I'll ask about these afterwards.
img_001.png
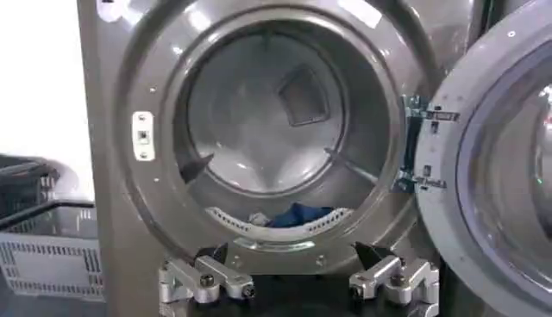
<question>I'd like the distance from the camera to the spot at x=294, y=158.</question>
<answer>8.2 centimetres</answer>
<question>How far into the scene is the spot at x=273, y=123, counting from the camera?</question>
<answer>8.1 centimetres</answer>
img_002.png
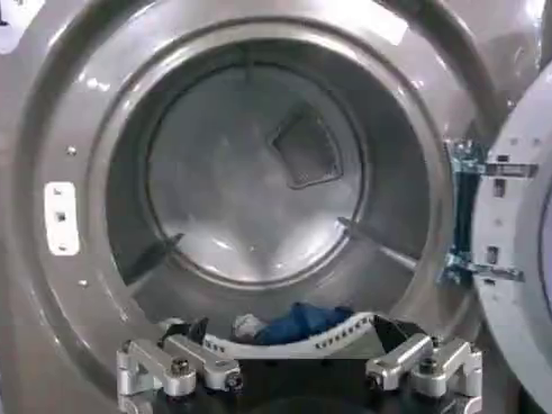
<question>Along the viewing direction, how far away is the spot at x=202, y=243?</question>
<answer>7.6 centimetres</answer>
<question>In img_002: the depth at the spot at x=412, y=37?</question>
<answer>3.1 centimetres</answer>
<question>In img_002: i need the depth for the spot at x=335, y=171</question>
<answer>7.7 centimetres</answer>
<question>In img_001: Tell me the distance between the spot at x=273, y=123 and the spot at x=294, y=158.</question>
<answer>1.1 centimetres</answer>
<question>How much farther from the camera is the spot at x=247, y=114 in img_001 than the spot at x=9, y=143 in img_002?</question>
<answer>5.3 centimetres</answer>
